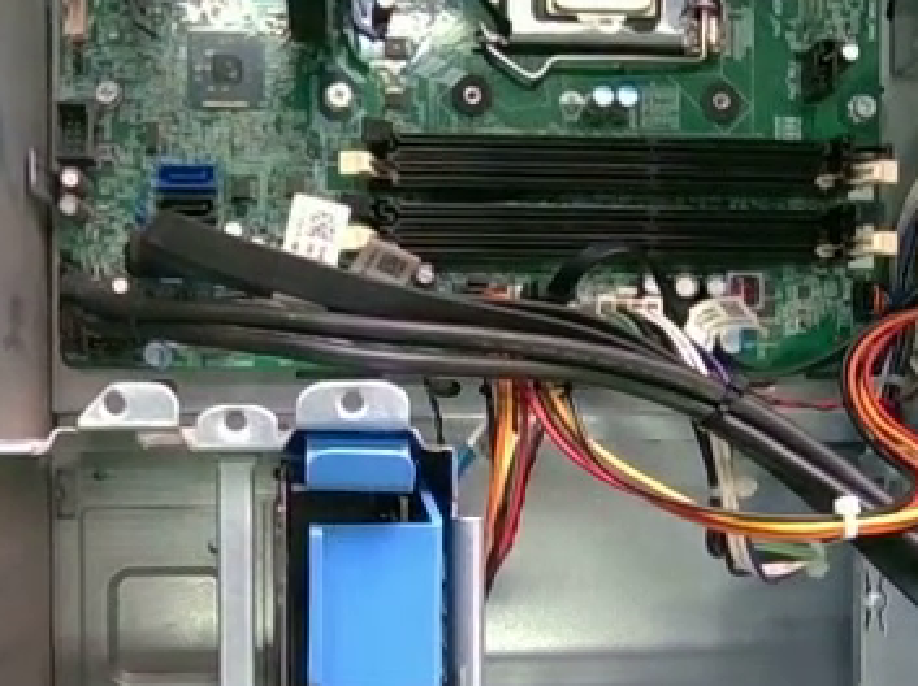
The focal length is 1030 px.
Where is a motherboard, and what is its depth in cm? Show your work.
Position in the image: (425, 50)
Endpoints: (58, 89), (877, 89)
Size in the image = 877 - 58 = 819 px
Real size ≈ 24.4 cm
Depth = focal length * real size / size in the image = 1030 * 24.4 / 819 = 30.7 cm
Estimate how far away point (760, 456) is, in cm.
24.3
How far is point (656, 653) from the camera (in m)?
0.32
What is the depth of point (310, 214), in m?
0.23
